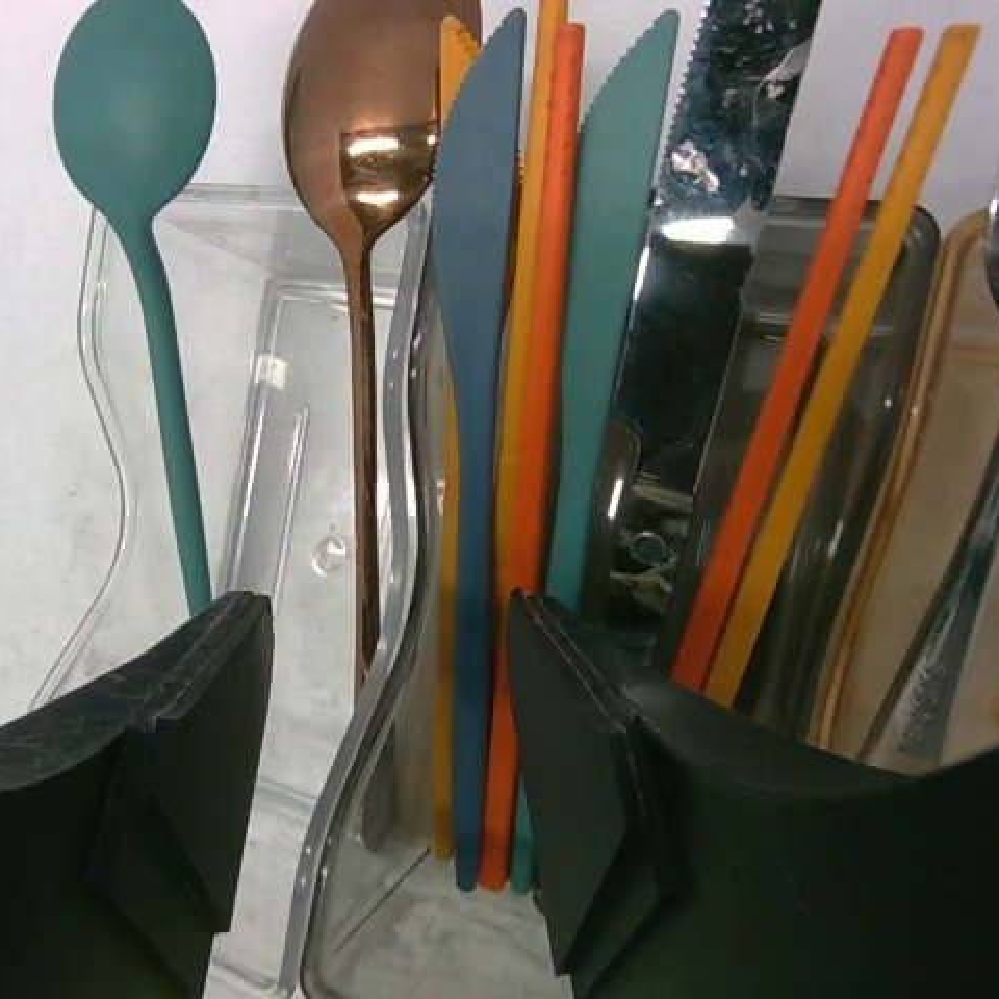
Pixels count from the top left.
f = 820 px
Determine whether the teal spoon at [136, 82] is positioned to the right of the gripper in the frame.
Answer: nope
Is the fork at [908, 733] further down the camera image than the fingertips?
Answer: yep
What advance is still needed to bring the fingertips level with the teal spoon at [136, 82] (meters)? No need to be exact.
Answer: 0.09m
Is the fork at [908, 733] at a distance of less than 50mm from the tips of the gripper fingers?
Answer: nope
